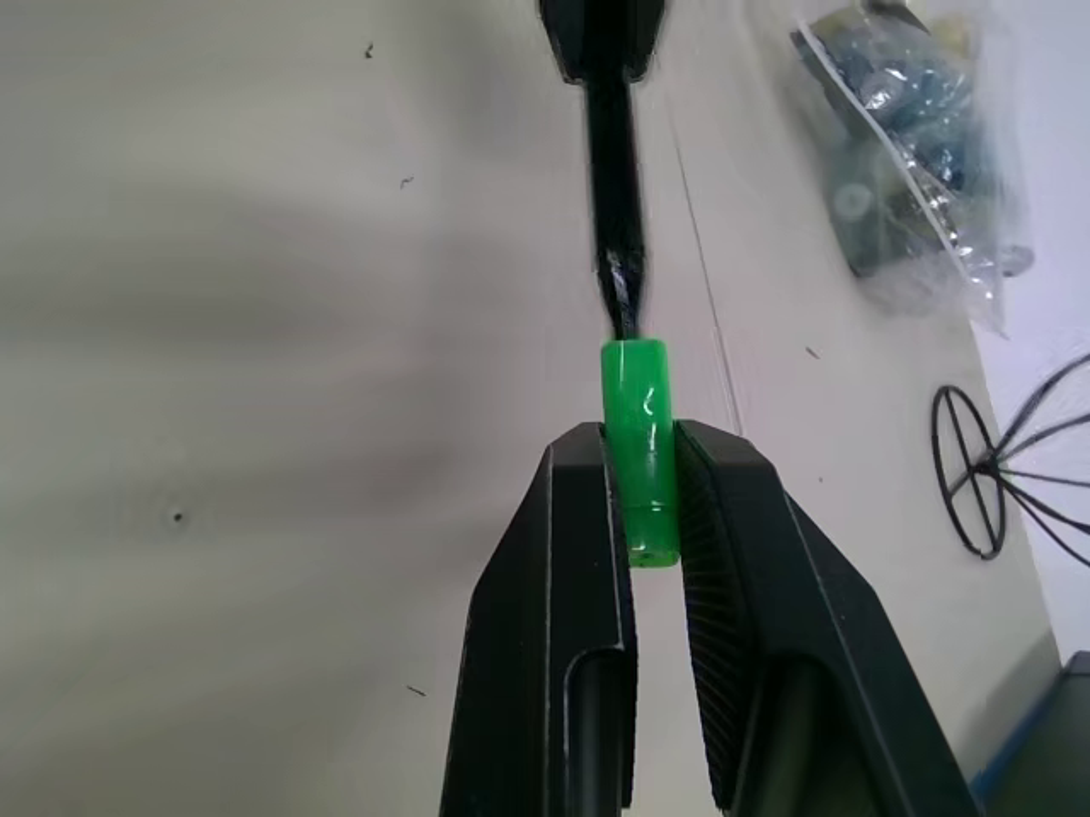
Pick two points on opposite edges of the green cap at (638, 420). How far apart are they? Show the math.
True size ≈ 3.3 cm
Edge pixels: (632, 339), (650, 568)
Apparent size = √((650 − 632)² + (568 − 339)²) = 230 px
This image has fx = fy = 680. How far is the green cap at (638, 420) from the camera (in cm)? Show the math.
Distance from the camera = focal length × true size / apparent size = 680 × 3.3 / 230 = 9.8 cm
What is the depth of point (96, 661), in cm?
12.7
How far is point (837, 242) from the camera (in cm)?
43.8
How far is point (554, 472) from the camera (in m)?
0.081
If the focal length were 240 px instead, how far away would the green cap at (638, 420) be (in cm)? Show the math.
Distance from the camera = focal length × true size / apparent size = 240 × 3.3 / 230 = 3.4 cm
